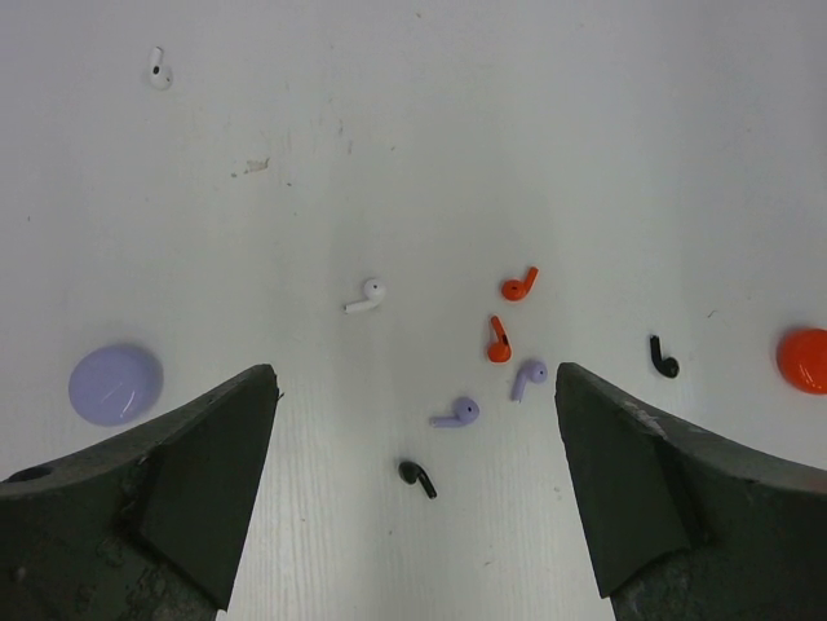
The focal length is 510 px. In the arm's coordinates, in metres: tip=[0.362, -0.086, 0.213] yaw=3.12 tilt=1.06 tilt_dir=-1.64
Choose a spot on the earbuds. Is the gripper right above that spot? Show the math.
Earbuds: at (458, 413)
Where the gripper would land: (388, 390)
Gap right in the image ≈ 0.046 m
Gap up in the image ≈ -0.016 m
Image right, in the arm's axes = (cos(yaw), sin(yaw)) = (cos(3.12), sin(3.12)) = (-1.000, 0.022)
Image up, in the arm's axes = (-sin(yaw), cos(yaw)) = (-0.022, -1.000)
Move = gap right × image right + gap up × image up = 0.046 × (-1.000, 0.022) + (-0.016) × (-0.022, -1.000) = (-0.046, 0.017) m
New position = tip + move = (0.362, -0.086) + (-0.046, 0.017) = (0.316, -0.069) m
Distance to move = √((-0.046)² + 0.017²) = 0.049 m
Lined up (within 0.02 m)? 0.049 ≥ 0.02, so no
